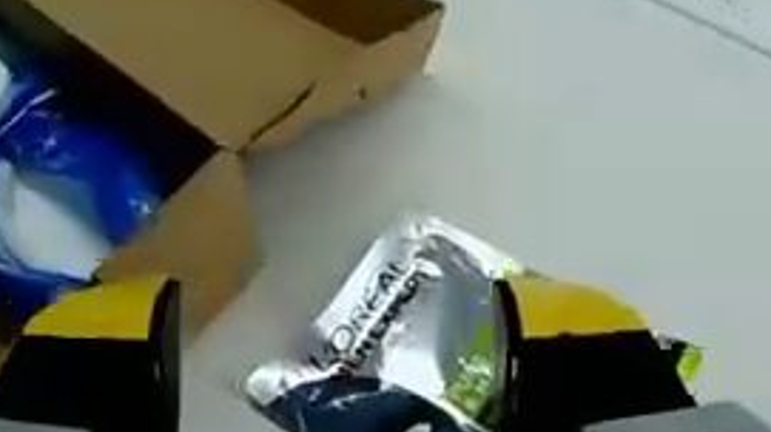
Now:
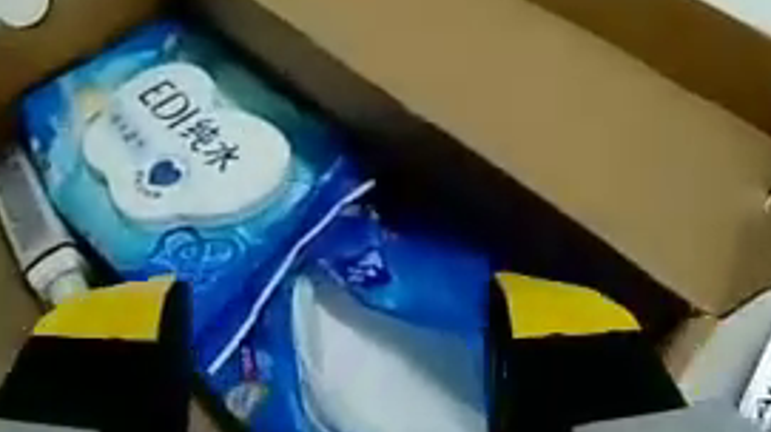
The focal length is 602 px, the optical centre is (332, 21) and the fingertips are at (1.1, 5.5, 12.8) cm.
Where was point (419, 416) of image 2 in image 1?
[62, 238]
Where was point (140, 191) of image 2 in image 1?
out of view
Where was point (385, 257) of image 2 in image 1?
[58, 139]
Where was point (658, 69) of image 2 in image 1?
[291, 6]
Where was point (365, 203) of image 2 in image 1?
[52, 107]
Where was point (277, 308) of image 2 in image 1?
out of view
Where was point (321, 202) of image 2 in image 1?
[18, 105]
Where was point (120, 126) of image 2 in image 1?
out of view
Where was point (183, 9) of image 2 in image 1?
out of view
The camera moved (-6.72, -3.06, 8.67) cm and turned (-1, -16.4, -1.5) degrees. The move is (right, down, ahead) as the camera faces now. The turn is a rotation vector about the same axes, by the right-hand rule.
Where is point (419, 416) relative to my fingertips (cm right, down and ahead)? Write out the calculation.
Match in image 1: (62, 238)
Lens distortion: too large to triangulate
Depth: about 14.0 cm
Right of the camera: about 2.4 cm
Down from the camera: about 11.0 cm
Offset = (right, down, depth) - fingertips = (2.4, 11.0, 14.0) - (1.1, 5.5, 12.8) = (1.3, 5.5, 1.2) cm
Between the fingers? no
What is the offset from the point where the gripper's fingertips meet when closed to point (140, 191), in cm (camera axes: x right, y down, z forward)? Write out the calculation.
Match in image 1: out of view, so can't triangulate
Depth: about 22.3 cm
Right of the camera: about -7.6 cm
Down from the camera: about 6.8 cm
Offset = (right, down, depth) - fingertips = (-7.6, 6.8, 22.3) - (1.1, 5.5, 12.8) = (-8.7, 1.3, 9.5) cm
Between the fingers? no
